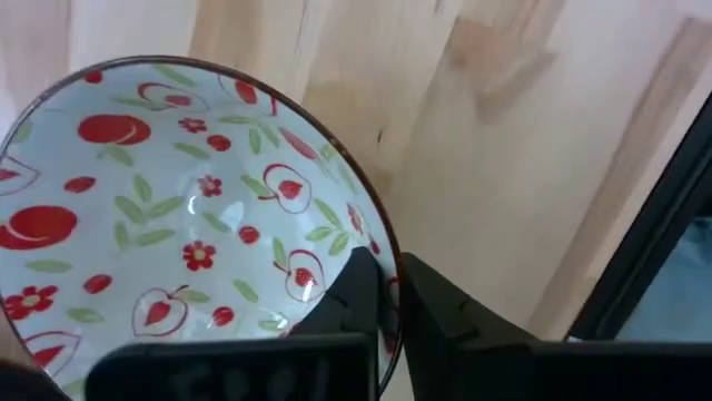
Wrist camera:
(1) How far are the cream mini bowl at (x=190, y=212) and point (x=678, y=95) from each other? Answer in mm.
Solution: around 184 millimeters
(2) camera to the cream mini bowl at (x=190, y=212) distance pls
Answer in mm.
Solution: around 133 millimeters
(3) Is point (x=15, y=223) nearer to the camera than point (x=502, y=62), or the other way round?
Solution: point (x=15, y=223)
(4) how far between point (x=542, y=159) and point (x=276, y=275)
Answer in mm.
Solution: around 113 millimeters
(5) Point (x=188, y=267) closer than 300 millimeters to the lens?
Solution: yes
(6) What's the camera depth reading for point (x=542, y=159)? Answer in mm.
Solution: around 139 millimeters
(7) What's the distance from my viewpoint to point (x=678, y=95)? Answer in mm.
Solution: around 130 millimeters
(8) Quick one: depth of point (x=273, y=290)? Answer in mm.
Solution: around 141 millimeters
